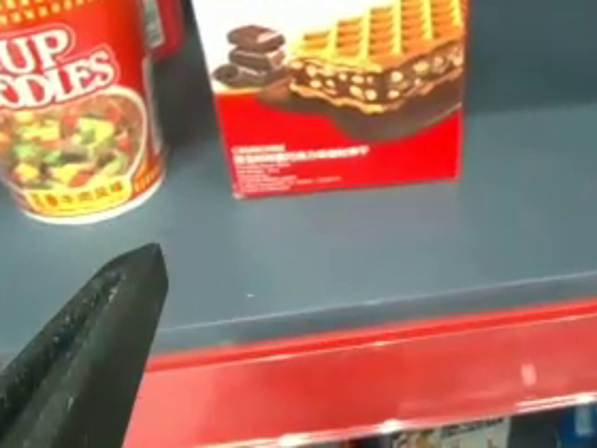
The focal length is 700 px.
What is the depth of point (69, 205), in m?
0.289
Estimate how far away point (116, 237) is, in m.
0.287
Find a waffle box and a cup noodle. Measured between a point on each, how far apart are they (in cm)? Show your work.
Waffle box: at (320, 48), depth ≈ 25.7 cm
Cup noodle: at (22, 58), depth ≈ 23.5 cm
Offset across the image ≈ 10.0 cm
Depth offset = 25.7 - 23.5 = 2.2 cm
Total distance = sqrt(offset across the image^2 + depth offset^2) = sqrt(10.0^2 + 2.2^2) = 10.2 cm
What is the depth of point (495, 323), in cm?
25.1
